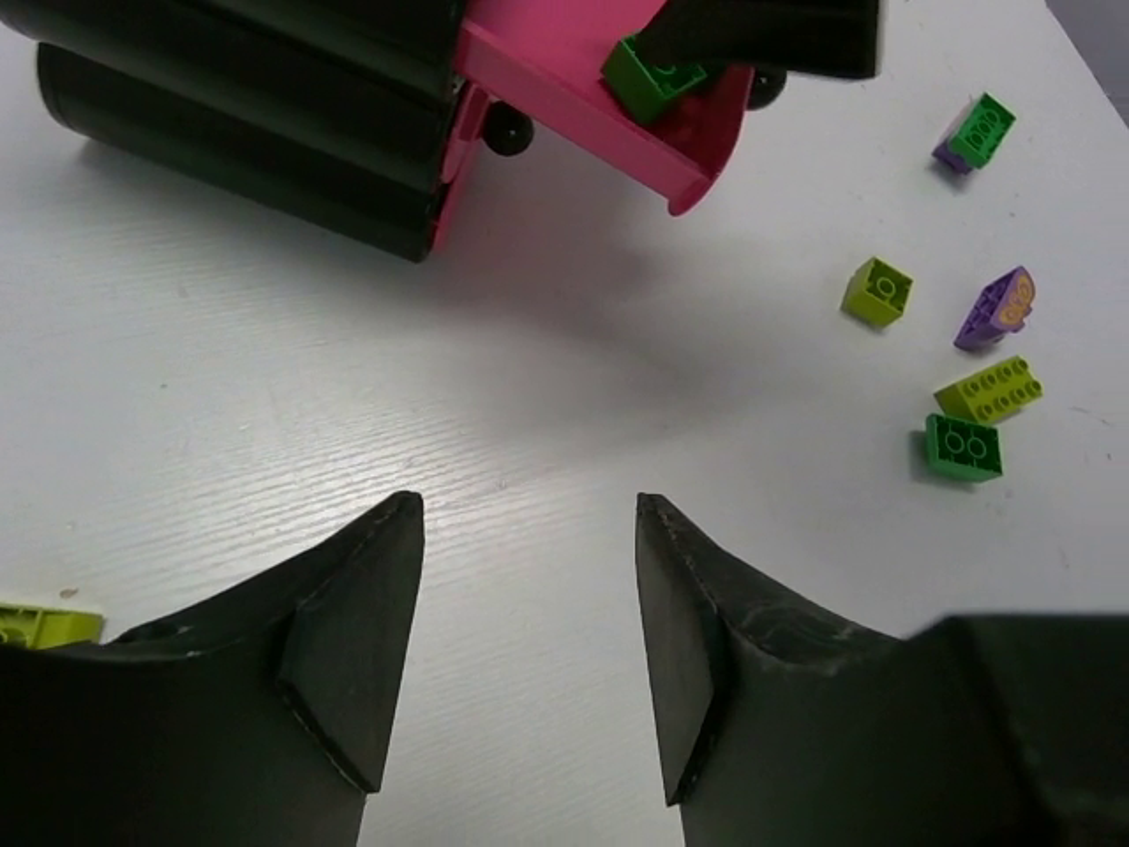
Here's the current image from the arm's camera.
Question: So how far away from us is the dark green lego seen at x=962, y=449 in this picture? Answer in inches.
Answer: 16 in

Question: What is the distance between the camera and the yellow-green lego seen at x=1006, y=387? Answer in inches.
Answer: 18 in

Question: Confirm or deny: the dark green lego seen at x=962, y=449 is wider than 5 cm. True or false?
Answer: False

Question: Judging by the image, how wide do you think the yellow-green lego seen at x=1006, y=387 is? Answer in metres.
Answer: 0.03 m

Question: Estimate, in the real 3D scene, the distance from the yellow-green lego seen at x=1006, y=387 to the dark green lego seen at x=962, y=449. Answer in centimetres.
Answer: 7 cm

